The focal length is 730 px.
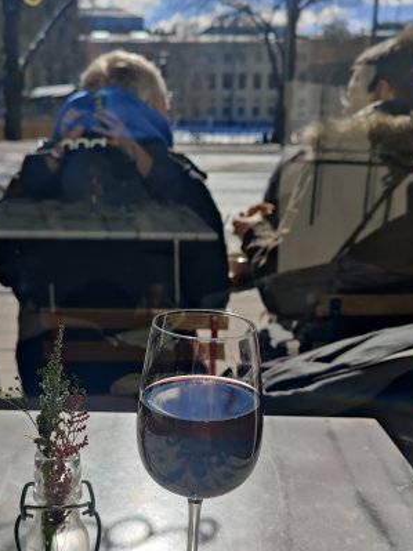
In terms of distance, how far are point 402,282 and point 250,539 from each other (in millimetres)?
1989

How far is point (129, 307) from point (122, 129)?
0.69 metres

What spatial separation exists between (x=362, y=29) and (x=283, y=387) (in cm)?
162

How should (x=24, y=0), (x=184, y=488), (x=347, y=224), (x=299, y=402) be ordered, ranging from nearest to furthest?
(x=184, y=488)
(x=299, y=402)
(x=24, y=0)
(x=347, y=224)

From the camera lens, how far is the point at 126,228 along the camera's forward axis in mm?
2811

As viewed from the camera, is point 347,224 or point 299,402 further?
point 347,224

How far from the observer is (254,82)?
3004 mm

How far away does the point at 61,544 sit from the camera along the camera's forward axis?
79 centimetres

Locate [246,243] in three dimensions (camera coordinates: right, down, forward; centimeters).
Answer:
(17, -14, 316)

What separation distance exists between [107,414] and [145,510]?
36 centimetres

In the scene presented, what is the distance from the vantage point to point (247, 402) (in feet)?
2.61

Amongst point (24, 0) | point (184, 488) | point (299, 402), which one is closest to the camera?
point (184, 488)

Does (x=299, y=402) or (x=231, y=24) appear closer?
(x=299, y=402)

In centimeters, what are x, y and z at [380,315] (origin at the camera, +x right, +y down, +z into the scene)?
(64, 15, 275)

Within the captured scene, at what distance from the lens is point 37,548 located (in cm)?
78

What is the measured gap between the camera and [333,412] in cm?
164

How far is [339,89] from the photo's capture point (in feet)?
9.47

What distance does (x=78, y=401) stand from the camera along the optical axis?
81 centimetres

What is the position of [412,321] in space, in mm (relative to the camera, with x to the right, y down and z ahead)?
(765, 172, 2769)

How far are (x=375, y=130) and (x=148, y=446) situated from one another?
2.26 metres

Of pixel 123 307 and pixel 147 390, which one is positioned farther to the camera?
pixel 123 307

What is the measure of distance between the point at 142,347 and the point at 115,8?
127cm

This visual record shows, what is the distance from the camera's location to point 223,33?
2.82 m
